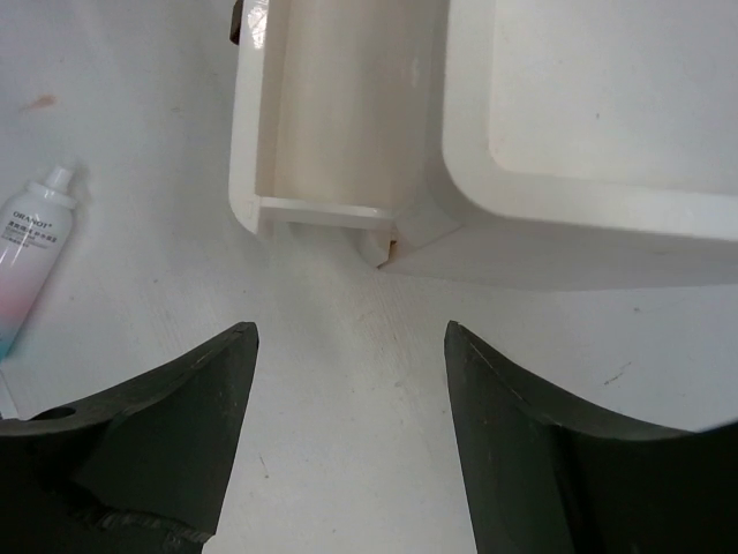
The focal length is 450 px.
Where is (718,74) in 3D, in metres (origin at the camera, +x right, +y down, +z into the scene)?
(0.130, -0.078, 0.166)

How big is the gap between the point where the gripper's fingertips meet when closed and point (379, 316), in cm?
24.1

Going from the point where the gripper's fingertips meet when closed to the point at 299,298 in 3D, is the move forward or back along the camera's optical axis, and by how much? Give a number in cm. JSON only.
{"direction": "forward", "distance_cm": 23.3}

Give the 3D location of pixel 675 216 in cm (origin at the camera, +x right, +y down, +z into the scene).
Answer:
(9.7, -2.1, 14.2)

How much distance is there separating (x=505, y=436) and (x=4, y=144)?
44.4 cm

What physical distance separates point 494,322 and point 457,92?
280 millimetres

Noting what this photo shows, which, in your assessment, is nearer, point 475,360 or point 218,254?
point 475,360

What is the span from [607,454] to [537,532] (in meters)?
0.032

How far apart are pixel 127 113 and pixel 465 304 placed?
1.077 ft

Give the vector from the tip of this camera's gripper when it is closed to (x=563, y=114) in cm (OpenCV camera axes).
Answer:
(7.5, -7.6, 0.9)

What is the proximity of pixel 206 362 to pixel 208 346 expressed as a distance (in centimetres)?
1.3

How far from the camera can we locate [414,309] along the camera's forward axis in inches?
15.49

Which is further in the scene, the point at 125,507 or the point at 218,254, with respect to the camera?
the point at 218,254

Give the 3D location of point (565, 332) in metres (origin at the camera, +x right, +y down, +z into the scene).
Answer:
(0.179, 0.045, 0.409)

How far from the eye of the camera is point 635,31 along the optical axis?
164 millimetres

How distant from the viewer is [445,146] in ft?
0.473

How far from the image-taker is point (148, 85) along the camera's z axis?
14.75 inches

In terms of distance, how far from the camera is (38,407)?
0.354 meters

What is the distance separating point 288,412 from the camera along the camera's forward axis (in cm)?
37.7

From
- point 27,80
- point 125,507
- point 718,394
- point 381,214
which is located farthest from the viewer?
point 718,394

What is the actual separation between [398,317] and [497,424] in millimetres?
300

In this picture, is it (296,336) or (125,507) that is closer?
(125,507)

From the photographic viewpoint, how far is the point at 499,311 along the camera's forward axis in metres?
0.402

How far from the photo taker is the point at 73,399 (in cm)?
35.7

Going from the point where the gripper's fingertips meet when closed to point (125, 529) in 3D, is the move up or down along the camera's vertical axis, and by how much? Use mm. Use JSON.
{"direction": "down", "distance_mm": 24}

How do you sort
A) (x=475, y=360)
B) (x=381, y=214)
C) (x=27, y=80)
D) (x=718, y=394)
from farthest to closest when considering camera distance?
1. (x=718, y=394)
2. (x=27, y=80)
3. (x=381, y=214)
4. (x=475, y=360)

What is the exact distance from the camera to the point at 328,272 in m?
0.386
